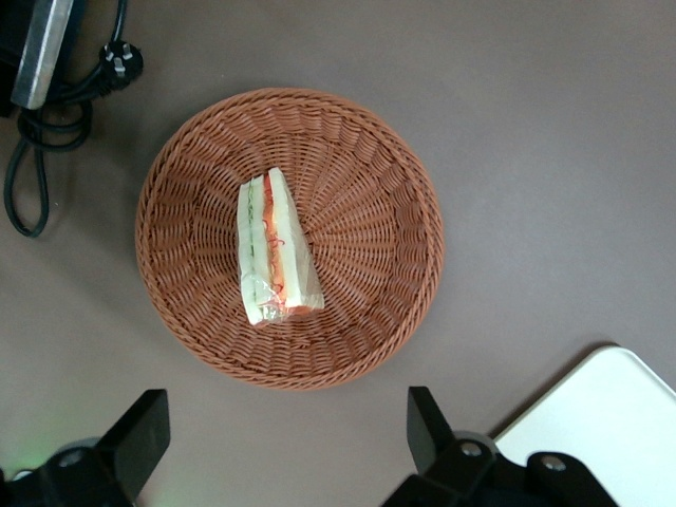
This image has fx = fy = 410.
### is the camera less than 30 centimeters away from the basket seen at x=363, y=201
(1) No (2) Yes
(1)

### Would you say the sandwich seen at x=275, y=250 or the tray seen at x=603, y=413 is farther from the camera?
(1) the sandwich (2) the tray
(2)

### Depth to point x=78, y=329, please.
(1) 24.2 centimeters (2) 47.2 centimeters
(2)

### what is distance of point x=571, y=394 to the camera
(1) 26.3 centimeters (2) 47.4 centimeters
(2)

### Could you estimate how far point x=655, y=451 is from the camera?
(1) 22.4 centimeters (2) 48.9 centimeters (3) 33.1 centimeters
(2)

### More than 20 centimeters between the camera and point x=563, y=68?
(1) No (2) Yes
(2)

